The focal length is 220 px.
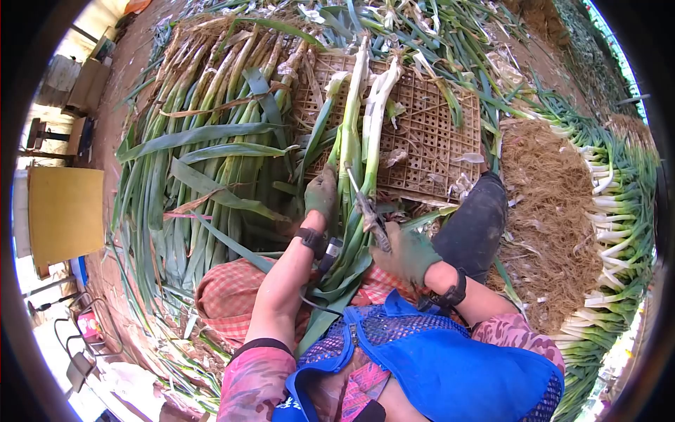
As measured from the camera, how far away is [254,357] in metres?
0.210

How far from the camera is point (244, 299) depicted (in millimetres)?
346

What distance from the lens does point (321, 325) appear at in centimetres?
35.8

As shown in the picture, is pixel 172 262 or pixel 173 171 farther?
pixel 172 262

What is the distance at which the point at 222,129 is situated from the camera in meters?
0.420

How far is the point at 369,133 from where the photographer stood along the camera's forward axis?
507 millimetres

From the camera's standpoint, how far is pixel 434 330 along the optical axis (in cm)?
23.2

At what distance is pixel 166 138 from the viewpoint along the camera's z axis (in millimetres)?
381

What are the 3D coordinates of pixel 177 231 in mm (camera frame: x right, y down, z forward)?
(-428, 40, 441)

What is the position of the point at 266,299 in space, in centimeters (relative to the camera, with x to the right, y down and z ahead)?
(-12.6, 13.8, 32.8)

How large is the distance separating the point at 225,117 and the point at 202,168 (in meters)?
0.141

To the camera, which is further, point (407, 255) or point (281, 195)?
point (281, 195)

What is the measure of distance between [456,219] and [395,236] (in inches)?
8.20

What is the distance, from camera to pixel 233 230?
473 millimetres

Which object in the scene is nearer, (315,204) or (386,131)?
(315,204)

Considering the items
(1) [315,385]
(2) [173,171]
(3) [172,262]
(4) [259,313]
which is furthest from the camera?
(3) [172,262]

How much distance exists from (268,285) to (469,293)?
34.7cm

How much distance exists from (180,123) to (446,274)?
696mm

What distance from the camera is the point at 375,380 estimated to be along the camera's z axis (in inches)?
7.17

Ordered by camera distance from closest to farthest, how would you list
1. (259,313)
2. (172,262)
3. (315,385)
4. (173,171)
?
(315,385), (259,313), (173,171), (172,262)

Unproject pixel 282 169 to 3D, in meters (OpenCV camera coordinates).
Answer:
(-0.156, -0.124, 0.548)

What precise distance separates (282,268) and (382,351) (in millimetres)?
225

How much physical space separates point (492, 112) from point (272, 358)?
1.153m
